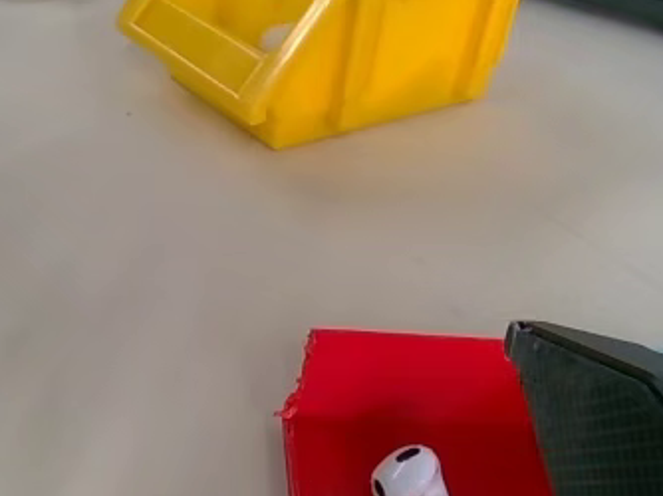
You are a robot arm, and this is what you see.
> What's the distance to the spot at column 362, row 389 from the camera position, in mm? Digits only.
236
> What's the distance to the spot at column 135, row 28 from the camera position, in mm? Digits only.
394
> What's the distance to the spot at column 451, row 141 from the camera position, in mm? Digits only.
445
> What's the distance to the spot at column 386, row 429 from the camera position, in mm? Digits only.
244
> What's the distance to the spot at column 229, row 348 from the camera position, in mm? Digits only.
269
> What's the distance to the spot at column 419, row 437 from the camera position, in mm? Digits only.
243
